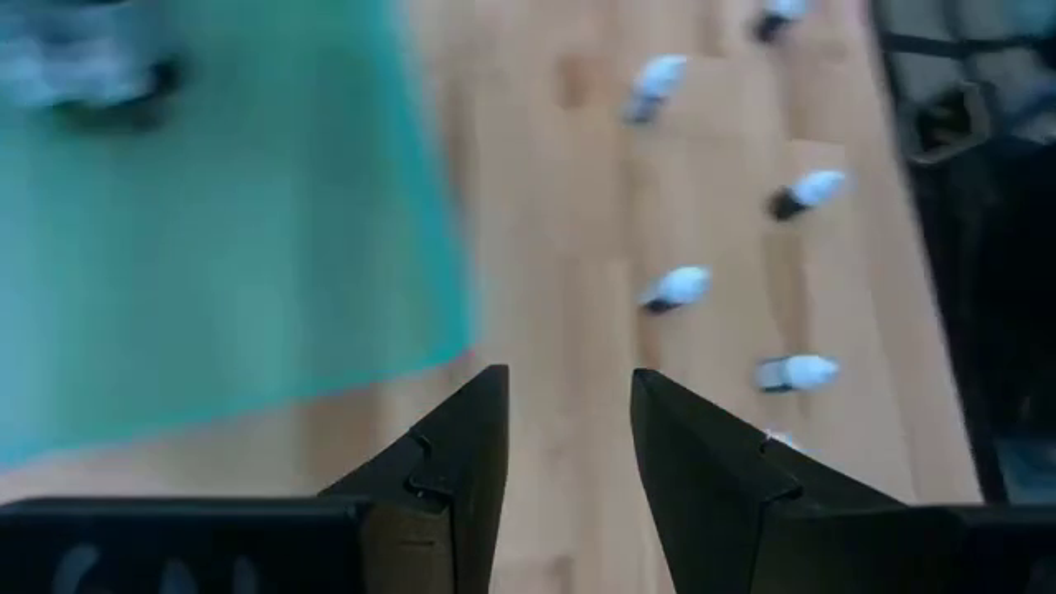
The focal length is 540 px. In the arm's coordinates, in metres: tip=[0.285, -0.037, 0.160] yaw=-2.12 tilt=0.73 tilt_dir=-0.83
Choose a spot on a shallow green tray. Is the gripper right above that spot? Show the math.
Shallow green tray: pixel (215, 240)
Spot straight below the gripper: (474, 452)
Gap right in the picture ≈ -0.127 m
Gap up in the picture ≈ 0.095 m
Picture right, in the arm's axes = (cos(yaw), sin(yaw)) = (cos(-2.12), sin(-2.12)) = (-0.522, -0.853)
Picture up, in the arm's axes = (-sin(yaw), cos(yaw)) = (0.853, -0.522)
Move = gap right * picture right + gap up * picture up = -0.127 * (-0.522, -0.853) + 0.095 * (0.853, -0.522) = (0.147, 0.059) m
Goal = tip + move = (0.285, -0.037) + (0.147, 0.059) = (0.432, 0.022) m
Distance to move = sqrt(0.147^2 + 0.059^2) = 0.158 m
Lined up (within 0.02 m)? 0.158 >= 0.02, so no
